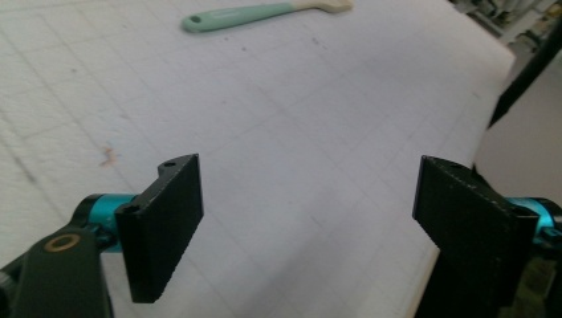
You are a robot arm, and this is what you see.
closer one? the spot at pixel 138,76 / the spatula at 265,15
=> The spot at pixel 138,76
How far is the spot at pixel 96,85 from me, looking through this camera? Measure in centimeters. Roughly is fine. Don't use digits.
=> Fourteen centimetres
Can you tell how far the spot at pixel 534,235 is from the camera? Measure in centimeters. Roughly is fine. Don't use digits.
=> Six centimetres
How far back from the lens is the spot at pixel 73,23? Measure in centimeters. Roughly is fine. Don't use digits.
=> Sixteen centimetres
